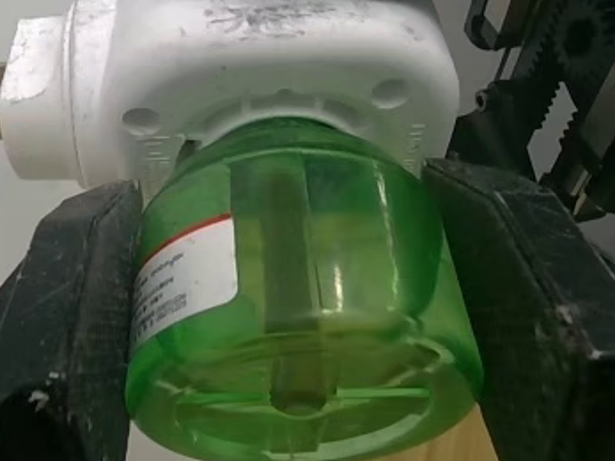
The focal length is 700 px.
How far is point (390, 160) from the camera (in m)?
0.086
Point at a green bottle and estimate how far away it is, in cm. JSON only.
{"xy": [303, 337], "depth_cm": 7.0}
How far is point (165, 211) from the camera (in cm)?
8.6
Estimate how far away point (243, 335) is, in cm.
7.0
